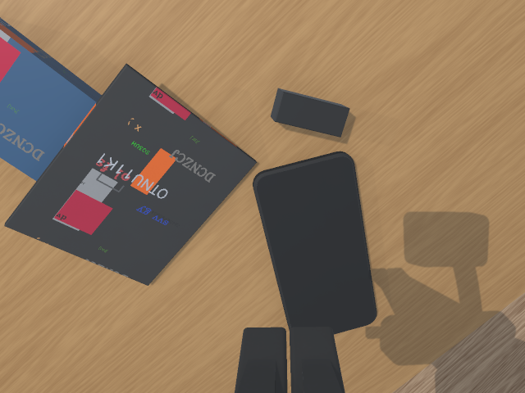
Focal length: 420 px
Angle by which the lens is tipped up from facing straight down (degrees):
22
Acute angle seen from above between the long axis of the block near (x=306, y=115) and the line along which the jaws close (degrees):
17
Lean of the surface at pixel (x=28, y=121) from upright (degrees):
90
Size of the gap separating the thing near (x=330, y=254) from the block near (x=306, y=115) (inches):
0.6
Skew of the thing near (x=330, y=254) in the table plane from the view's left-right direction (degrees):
77
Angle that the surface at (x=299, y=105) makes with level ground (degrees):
0
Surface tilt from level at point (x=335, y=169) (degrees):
0
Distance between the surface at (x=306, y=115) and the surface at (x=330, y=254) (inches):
4.2
